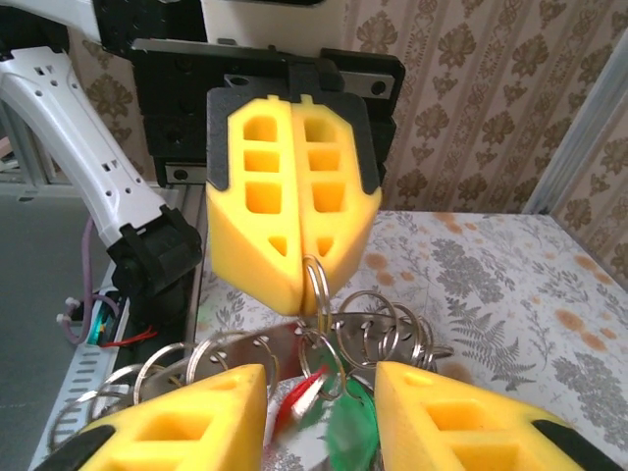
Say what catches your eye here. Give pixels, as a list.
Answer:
- green tag (350, 424)
- keyring (371, 329)
- red tag (295, 397)

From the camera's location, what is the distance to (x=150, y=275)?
0.384 m

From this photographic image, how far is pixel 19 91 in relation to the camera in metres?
0.347

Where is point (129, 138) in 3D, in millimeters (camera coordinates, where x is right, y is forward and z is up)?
(-326, 661, 167)

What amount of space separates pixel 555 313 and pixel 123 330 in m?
0.619

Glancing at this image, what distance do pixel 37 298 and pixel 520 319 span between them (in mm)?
667

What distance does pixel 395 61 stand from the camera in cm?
15.4

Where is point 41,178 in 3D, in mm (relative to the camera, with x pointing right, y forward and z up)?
(-477, 657, 99)

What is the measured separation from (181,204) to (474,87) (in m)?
0.570

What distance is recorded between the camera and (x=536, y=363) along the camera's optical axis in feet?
1.666

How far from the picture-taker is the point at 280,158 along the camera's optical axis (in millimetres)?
113

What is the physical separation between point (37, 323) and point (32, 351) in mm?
42

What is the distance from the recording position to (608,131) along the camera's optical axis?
2.417ft

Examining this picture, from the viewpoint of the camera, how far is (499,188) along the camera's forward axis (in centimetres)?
85.3

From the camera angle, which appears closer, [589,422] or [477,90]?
[589,422]

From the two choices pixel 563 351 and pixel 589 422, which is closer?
pixel 589 422

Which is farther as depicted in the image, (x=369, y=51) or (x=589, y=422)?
(x=369, y=51)

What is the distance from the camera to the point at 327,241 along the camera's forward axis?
106 mm
